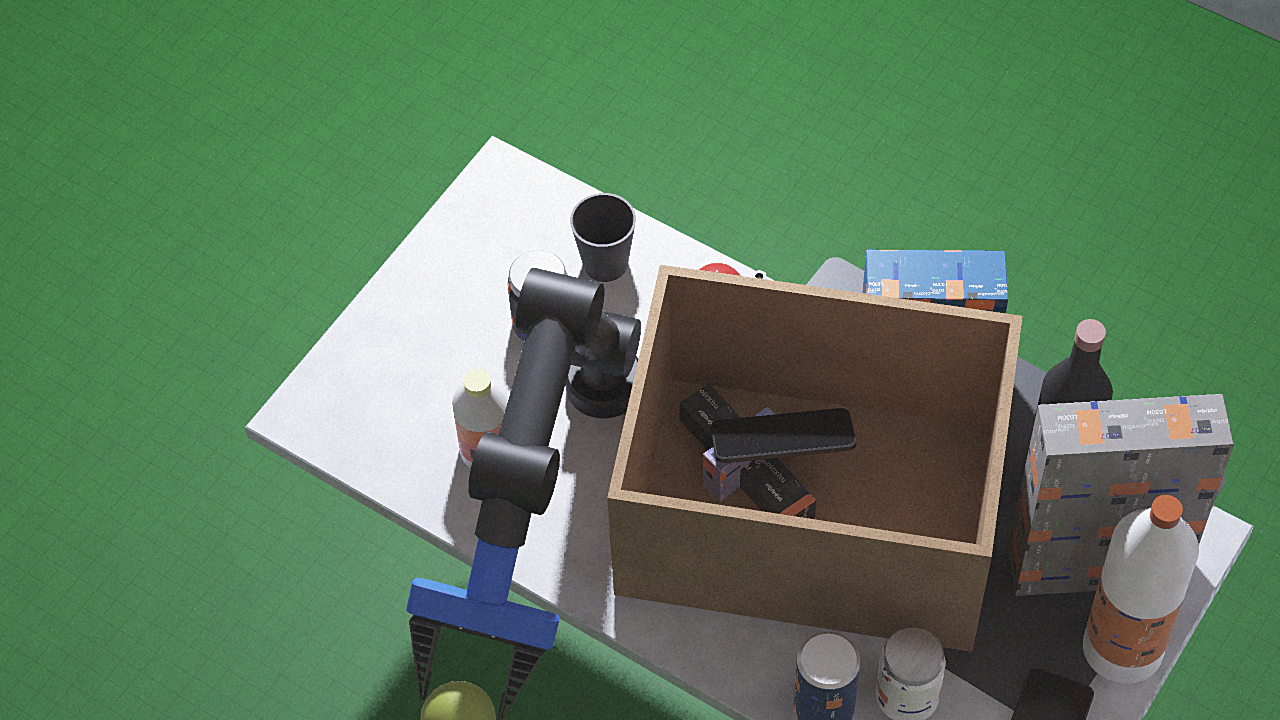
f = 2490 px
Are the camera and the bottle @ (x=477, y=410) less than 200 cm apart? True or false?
False

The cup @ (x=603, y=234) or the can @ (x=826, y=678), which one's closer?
Looking at the can @ (x=826, y=678) and the cup @ (x=603, y=234), what sits nearer the lens is the can.

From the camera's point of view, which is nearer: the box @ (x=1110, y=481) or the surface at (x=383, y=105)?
Between the box @ (x=1110, y=481) and the surface at (x=383, y=105), the lens is nearest to the box @ (x=1110, y=481).

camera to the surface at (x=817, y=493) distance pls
From the look of it, the surface at (x=817, y=493) is 284 cm from the camera.

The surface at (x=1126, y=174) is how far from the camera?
The estimated depth of the surface at (x=1126, y=174) from the camera is 394 cm.

